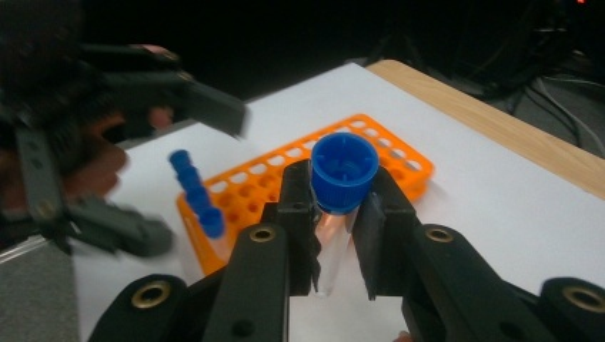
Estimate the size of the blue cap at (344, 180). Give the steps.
Actual size ≈ 2.2 cm
Edges: (344, 133), (344, 213)
Size in the image = 213 − 133 = 80 px
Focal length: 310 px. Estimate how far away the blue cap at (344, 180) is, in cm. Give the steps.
Depth = focal length × actual size / size in the image = 310 × 2.2 / 80 = 8.5 cm
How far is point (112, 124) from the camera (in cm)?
18.5
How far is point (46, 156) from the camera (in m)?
0.132
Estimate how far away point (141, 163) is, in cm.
42.7
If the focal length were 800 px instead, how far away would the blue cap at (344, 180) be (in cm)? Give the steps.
Depth = focal length × actual size / size in the image = 800 × 2.2 / 80 = 22.0 cm
